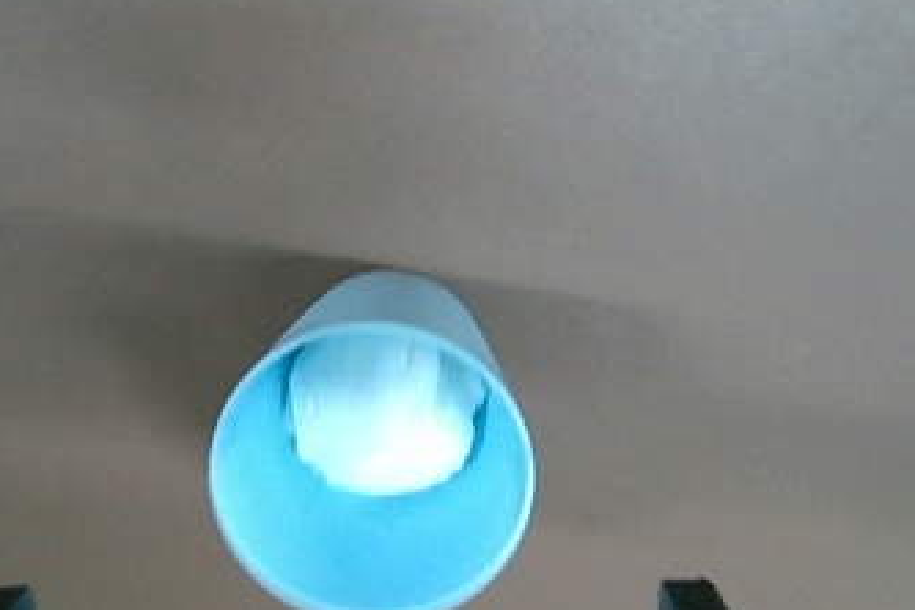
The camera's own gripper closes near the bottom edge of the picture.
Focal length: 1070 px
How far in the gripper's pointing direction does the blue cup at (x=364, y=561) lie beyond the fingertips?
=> 10.4 centimetres forward.
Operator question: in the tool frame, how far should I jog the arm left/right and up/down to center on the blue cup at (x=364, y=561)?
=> 0.3 centimetres left and 4.3 centimetres down.
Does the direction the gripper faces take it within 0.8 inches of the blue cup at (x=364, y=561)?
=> no
